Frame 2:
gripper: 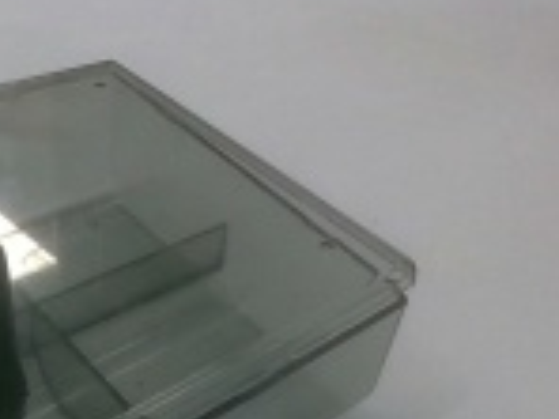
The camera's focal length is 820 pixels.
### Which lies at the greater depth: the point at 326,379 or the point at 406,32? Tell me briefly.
The point at 406,32, I'd say.

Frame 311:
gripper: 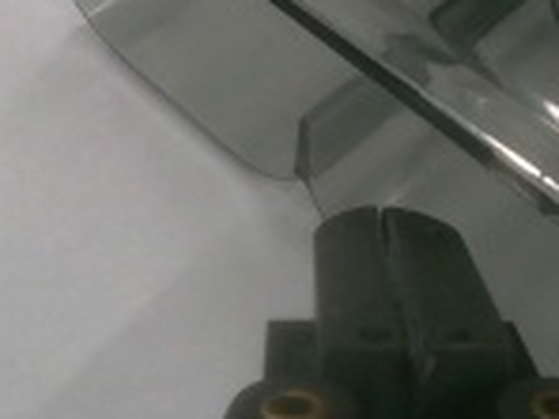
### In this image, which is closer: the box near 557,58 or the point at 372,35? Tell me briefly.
Should be the point at 372,35.

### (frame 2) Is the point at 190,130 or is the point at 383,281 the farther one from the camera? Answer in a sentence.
The point at 190,130 is the farther one.

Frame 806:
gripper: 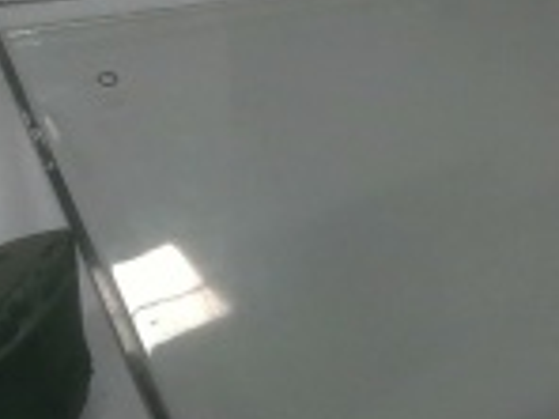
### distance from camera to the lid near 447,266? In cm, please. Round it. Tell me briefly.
About 14 centimetres.

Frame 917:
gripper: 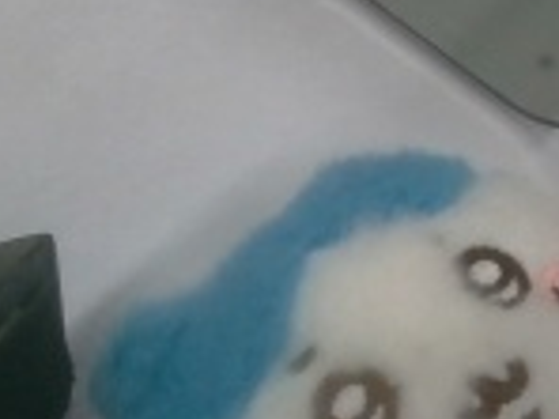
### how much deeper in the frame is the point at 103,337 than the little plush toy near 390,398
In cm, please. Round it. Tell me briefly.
by 3 centimetres

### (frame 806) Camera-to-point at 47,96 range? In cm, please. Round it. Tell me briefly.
About 13 centimetres.

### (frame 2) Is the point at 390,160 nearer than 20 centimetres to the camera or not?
No.

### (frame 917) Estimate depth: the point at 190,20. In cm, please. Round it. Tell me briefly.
About 14 centimetres from the camera.

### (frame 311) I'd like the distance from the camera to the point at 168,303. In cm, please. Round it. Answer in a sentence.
The point at 168,303 sits about 13 centimetres away.

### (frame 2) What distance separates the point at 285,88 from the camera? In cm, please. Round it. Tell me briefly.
About 36 centimetres from the camera.

